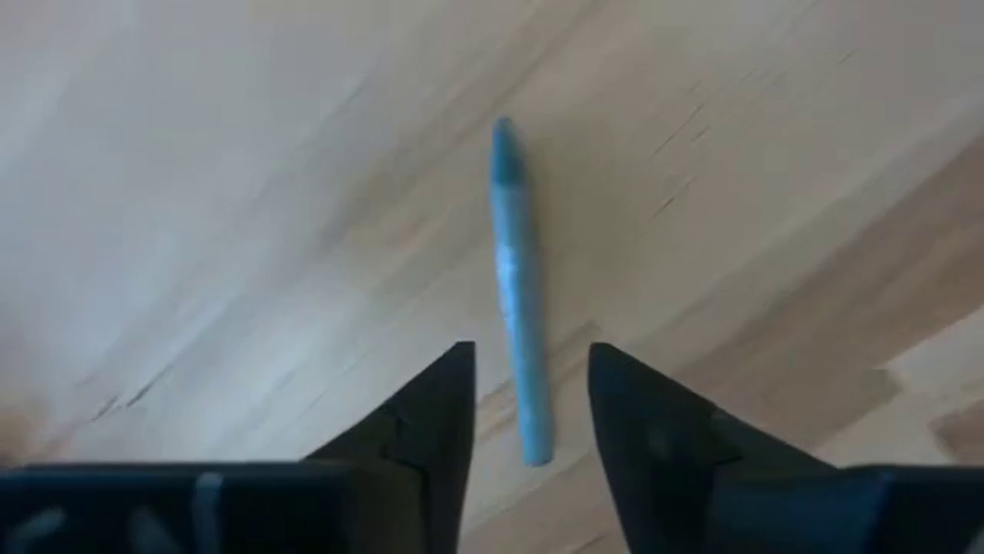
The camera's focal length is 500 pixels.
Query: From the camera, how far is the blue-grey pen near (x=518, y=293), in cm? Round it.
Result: 13
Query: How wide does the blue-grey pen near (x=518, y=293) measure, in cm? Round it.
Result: 1
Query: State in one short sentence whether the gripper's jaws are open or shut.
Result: The gripper's jaws are open.
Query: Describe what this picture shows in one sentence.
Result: A slim blue-grey pen with a darker tapered tip lies on a light wooden surface, with the two dark jaws of a gripper at the bottom of the view.
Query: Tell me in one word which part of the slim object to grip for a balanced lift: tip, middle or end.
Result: Middle
